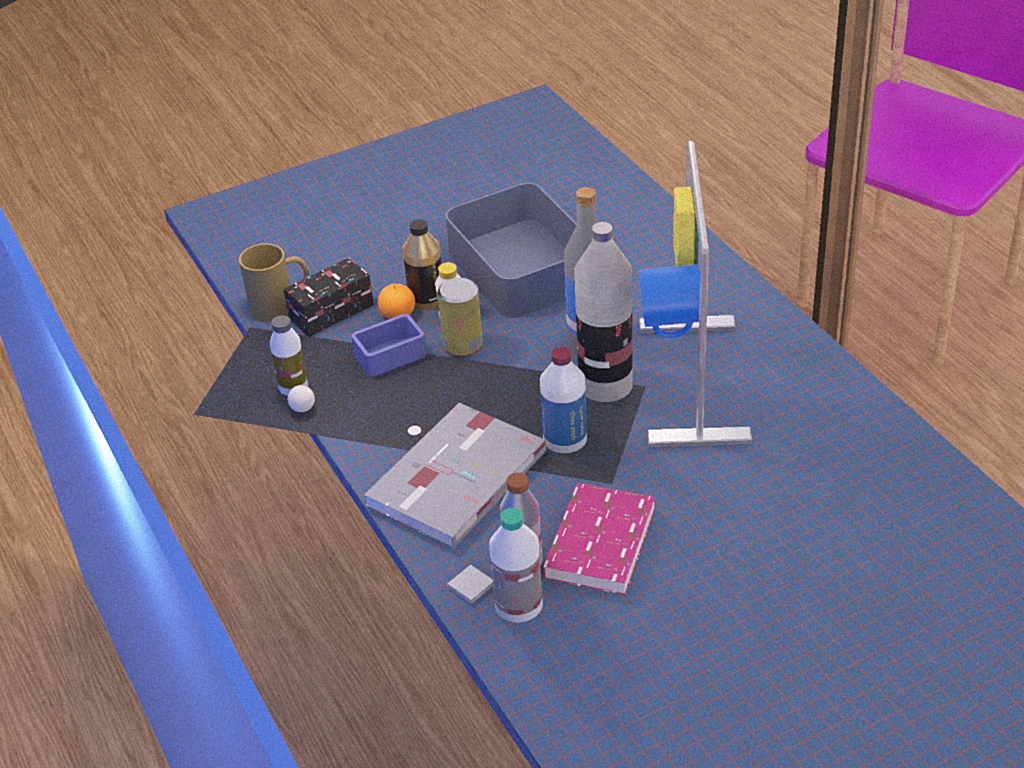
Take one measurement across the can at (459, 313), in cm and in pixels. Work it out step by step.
Actual size ~ 13.4 cm
Endpoints: (456, 278), (463, 356)
Apparent size = sqrt((463 - 456)**2 + (356 - 278)**2) = 78 px
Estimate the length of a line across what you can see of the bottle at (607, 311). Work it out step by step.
Actual size ~ 8.5 cm
Endpoints: (576, 312), (631, 311)
Apparent size = sqrt((631 - 576)**2 + (312 - 311)**2) = 55 px
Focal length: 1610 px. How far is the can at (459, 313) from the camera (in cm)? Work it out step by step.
Distance from the camera = focal length * actual size / apparent size = 1610 * 13.4 / 78 = 276.6 cm
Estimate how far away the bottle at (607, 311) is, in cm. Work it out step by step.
Distance from the camera = focal length * actual size / apparent size = 1610 * 8.5 / 55 = 248.8 cm
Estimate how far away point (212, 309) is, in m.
4.200
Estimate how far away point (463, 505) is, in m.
2.391
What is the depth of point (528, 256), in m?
2.884
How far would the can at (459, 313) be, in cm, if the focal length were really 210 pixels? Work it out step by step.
Distance from the camera = focal length * actual size / apparent size = 210 * 13.4 / 78 = 36.1 cm
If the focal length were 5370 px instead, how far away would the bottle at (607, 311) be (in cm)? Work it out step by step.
Distance from the camera = focal length * actual size / apparent size = 5370 * 8.5 / 55 = 829.9 cm
